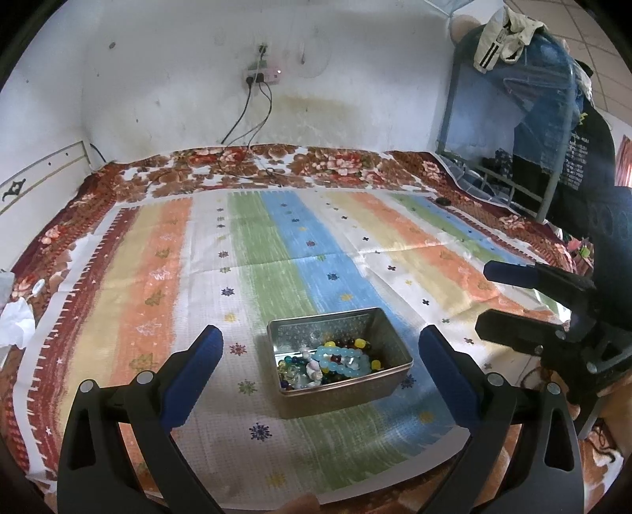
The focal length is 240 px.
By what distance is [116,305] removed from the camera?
0.972 feet

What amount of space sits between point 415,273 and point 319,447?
15.44 inches

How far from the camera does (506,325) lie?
93 millimetres

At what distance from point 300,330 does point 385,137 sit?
1.35 metres

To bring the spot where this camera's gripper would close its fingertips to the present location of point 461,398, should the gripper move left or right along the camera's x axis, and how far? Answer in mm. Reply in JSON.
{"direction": "right", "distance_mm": 49}

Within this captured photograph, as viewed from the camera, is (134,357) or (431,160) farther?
(431,160)

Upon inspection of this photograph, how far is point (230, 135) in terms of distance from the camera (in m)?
1.02

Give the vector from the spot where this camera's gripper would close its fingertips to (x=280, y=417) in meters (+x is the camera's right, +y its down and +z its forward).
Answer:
(-0.043, 0.134, 0.092)

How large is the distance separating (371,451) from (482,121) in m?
1.97

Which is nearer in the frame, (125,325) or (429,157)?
(125,325)

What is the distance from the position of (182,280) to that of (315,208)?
44.2 centimetres

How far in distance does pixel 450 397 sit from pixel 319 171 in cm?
105.9

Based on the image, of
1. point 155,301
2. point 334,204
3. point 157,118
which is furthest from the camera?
point 157,118

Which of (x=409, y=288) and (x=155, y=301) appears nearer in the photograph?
(x=155, y=301)

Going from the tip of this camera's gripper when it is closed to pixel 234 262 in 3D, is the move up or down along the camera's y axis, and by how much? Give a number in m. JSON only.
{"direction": "up", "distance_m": 0.033}

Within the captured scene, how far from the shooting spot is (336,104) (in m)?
1.08

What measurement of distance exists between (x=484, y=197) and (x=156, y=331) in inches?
58.75

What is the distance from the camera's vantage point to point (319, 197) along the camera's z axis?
79.8 centimetres

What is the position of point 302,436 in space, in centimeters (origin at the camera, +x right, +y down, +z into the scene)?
(-1.9, 18.4, 20.7)

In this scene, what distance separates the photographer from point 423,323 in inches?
13.91

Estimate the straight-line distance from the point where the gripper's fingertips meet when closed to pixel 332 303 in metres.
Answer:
0.27

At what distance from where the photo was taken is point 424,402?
0.816 feet

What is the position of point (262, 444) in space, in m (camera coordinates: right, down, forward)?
(-0.058, 0.186, 0.190)

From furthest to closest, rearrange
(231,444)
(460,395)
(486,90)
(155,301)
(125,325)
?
(486,90) > (155,301) > (125,325) > (231,444) > (460,395)

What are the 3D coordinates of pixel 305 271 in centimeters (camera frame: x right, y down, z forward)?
(-2.8, 1.9, 45.2)

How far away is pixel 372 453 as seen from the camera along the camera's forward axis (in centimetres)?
19.7

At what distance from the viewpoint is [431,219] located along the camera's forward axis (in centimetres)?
79.7
